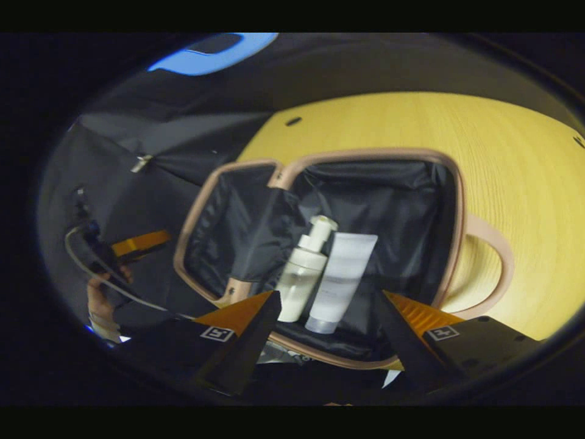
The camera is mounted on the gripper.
Question: How far is pixel x=241, y=314 from me, looking through this camera?
Answer: About 10.3 centimeters.

Question: So how far away from us is the white tube located at x=343, y=277 in this picture?
Answer: About 20.9 centimeters.

Question: How far into the scene is pixel x=474, y=268, counting from the camera?
Answer: About 12.6 centimeters.

Question: Pixel x=372, y=350 or the suitcase located at x=370, y=152: which one is farther away from the camera?
Answer: The suitcase located at x=370, y=152.

Question: Of pixel x=266, y=112 and the white pump bottle located at x=303, y=271, which one is farther from the camera?
Answer: Pixel x=266, y=112.

